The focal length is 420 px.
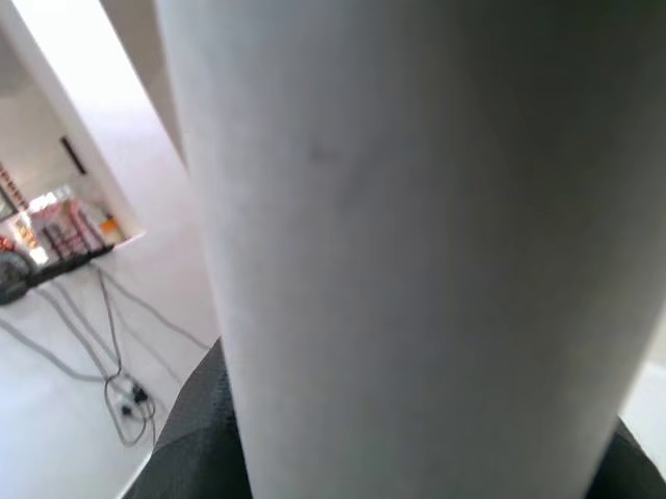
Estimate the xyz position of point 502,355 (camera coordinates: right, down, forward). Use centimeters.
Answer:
(2.0, 1.3, 5.0)

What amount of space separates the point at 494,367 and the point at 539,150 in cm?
2.6

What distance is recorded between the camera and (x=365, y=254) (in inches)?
1.88

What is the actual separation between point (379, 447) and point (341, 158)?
39 mm

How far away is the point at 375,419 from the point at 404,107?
0.129 ft

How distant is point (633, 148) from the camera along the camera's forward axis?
1.72 inches

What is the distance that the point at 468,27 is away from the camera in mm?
39

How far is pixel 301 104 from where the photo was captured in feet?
0.148

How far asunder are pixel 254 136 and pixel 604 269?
4.4cm

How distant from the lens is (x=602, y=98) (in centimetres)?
4.1

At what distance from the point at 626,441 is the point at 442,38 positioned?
2.52 inches

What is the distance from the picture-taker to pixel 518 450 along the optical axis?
0.189ft

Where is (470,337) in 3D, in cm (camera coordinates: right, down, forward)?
(1.6, 1.1, 4.9)

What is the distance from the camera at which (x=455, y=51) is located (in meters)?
0.040

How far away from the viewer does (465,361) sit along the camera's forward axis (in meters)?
0.051

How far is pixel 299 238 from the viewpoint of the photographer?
50 millimetres

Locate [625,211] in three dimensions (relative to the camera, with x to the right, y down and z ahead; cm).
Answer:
(3.3, -0.4, 4.7)
